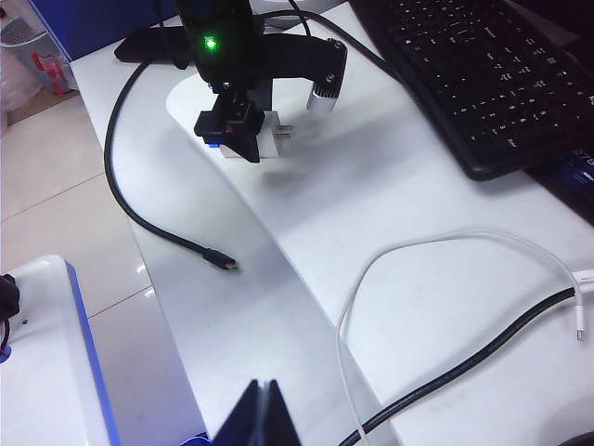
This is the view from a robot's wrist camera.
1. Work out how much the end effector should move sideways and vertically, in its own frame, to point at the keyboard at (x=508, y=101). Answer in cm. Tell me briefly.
It's 20.2 cm right and 3.5 cm down.
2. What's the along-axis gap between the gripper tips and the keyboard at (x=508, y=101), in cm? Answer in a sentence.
Ignoring sideways offset, the keyboard at (x=508, y=101) is ahead of the fingertips along the approach axis by 35.5 cm.
